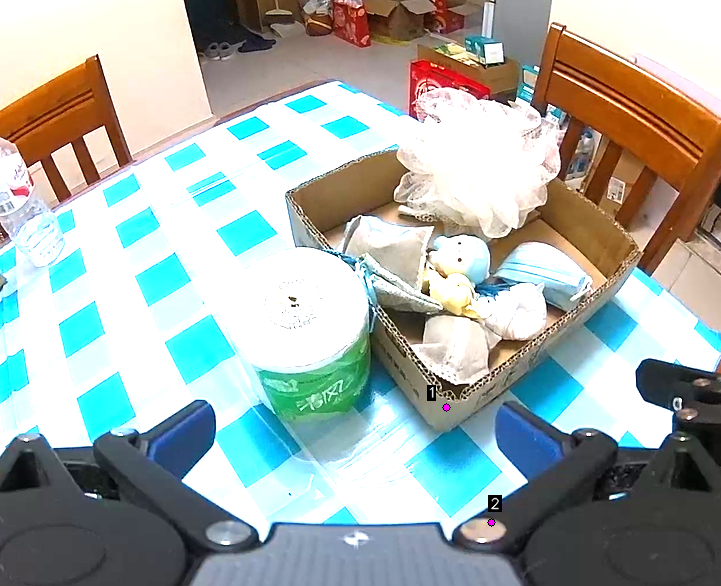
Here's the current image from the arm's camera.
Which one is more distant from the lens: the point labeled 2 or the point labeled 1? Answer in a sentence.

My answer is the point labeled 1.

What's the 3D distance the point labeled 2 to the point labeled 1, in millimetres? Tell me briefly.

Somewhere around 234 millimetres.

